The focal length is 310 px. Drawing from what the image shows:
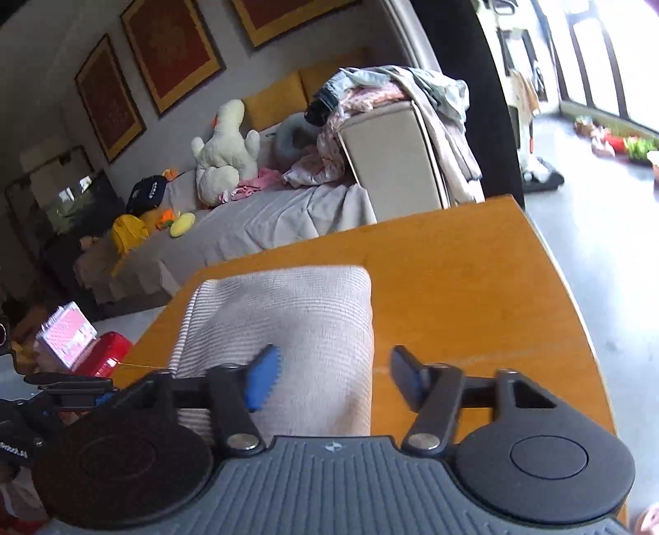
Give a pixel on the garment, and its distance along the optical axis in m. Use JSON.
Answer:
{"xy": [296, 312], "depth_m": 0.187}

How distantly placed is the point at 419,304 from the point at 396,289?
0.039 meters

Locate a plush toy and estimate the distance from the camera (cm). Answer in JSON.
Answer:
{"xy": [226, 144], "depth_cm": 147.1}

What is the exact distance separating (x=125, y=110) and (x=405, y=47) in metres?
2.257

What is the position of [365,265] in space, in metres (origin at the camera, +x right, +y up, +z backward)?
(0.038, 0.016, -0.363)

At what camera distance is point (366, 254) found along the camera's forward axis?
385 millimetres

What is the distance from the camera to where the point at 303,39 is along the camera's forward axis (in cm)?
131.8

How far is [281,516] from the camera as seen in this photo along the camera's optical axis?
0.124 ft

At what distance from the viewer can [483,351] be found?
0.203 m

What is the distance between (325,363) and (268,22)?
192.5 cm

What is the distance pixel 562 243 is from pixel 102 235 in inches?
123.88

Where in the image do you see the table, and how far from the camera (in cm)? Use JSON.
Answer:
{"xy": [473, 288], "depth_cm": 26.1}

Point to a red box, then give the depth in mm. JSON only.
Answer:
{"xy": [107, 358], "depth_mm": 540}

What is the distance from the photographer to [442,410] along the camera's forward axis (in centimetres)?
6.8

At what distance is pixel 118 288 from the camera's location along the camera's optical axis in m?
1.668

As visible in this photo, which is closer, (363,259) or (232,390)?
(232,390)

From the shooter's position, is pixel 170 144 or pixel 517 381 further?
pixel 170 144

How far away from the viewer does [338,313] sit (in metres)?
0.187

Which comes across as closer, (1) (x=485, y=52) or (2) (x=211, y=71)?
(1) (x=485, y=52)

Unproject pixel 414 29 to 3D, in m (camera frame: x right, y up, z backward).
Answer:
(0.314, 0.970, -0.863)

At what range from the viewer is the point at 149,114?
5.914 ft
